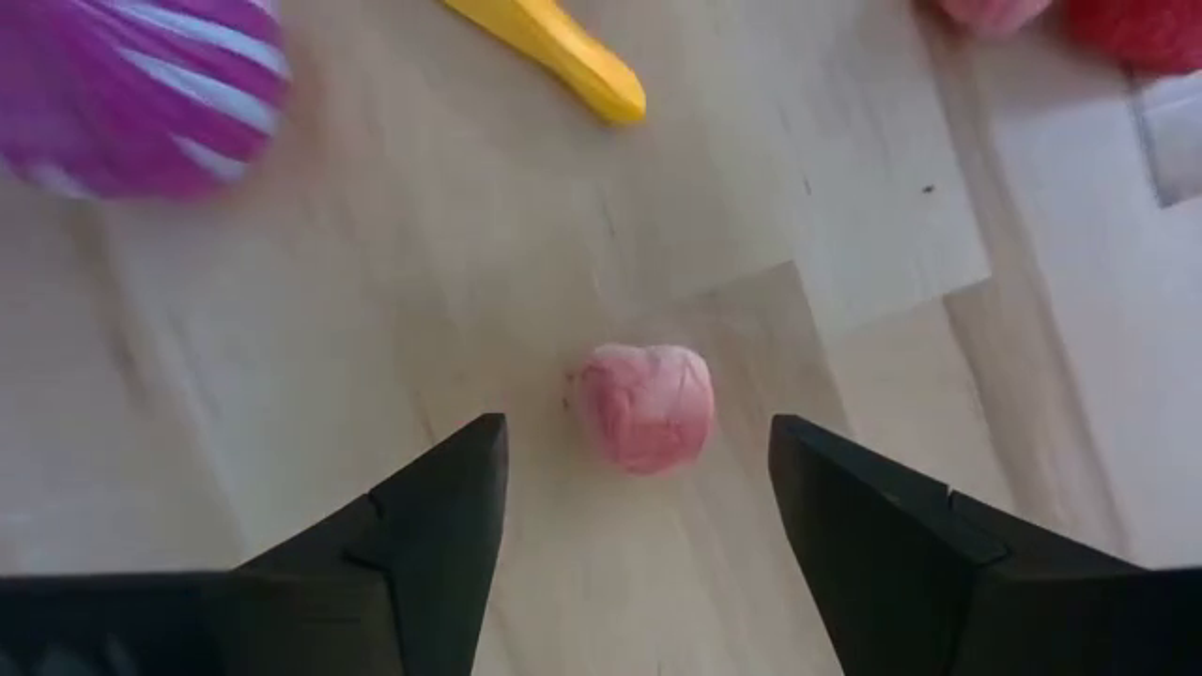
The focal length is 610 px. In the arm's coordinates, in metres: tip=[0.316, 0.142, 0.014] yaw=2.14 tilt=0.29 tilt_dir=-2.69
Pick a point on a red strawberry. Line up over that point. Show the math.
Red strawberry: at (1146, 30)
Spot straight below the gripper: (649, 429)
Gap right in the image ~ 0.108 m
Gap up in the image ~ 0.083 m
Image right, in the arm's axes = (cos(yaw), sin(yaw)) = (cos(2.14), sin(2.14)) = (-0.539, 0.842)
Image up, in the arm's axes = (-sin(yaw), cos(yaw)) = (-0.842, -0.539)
Move = gap right * image right + gap up * image up = 0.108 * (-0.539, 0.842) + 0.083 * (-0.842, -0.539) = (-0.128, 0.046) m
New position = tip + move = (0.316, 0.142) + (-0.128, 0.046) = (0.188, 0.188) m
Distance to move = sqrt((-0.128)**2 + 0.046**2) = 0.136 m
Already lined up (within 0.02 m)? 0.136 >= 0.02, so no
